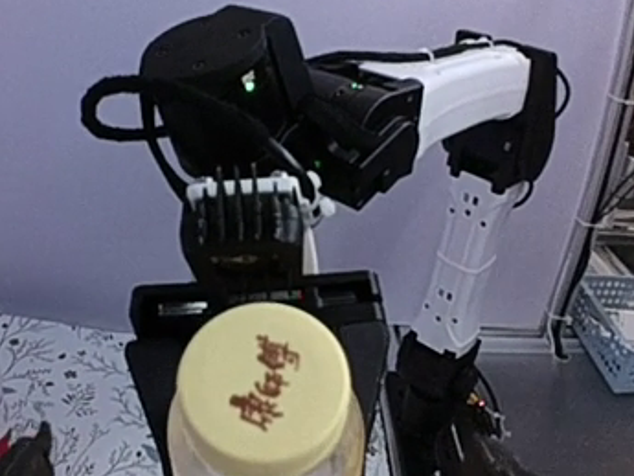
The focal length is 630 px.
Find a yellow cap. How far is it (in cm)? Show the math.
Location: (263, 388)
Edges: (177, 394), (350, 394)
Span in the image = 350 - 177 = 173 px
Real span: about 2.9 cm
Distance = focal length * real span / span in the image = 630 * 2.9 / 173 = 10.6 cm
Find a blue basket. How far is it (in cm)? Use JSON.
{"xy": [631, 370], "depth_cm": 72.2}
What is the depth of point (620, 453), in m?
0.630
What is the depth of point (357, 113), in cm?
32.2
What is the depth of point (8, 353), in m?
0.754
